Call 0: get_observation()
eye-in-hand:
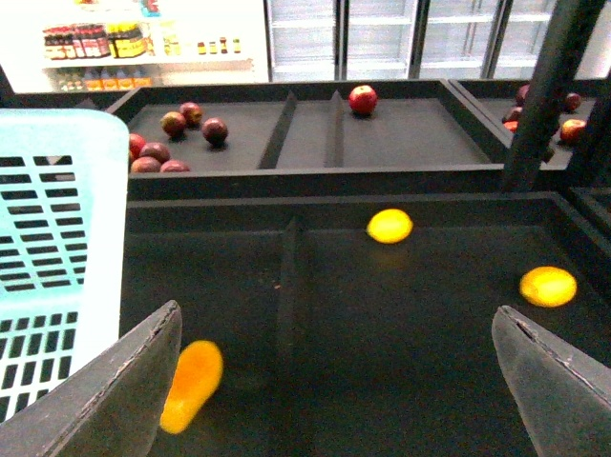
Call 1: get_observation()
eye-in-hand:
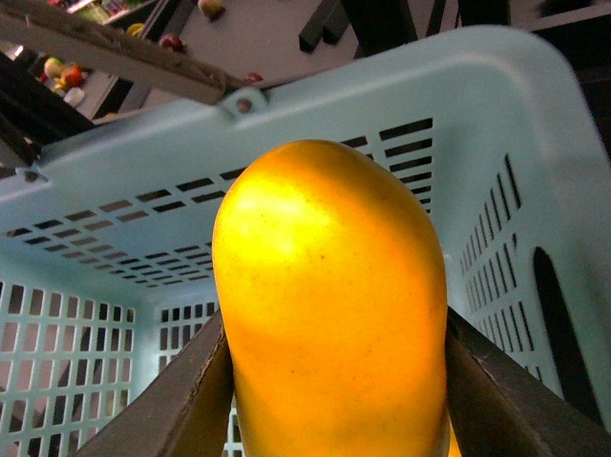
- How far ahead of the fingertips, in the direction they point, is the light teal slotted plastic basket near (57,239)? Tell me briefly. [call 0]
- Roughly 21.9 centimeters.
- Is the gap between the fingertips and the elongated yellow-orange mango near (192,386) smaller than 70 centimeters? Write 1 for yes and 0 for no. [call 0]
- 1
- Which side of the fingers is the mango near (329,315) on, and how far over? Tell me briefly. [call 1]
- Probably 0.3 centimeters left.
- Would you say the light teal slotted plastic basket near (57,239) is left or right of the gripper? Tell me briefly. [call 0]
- Hmm, left.
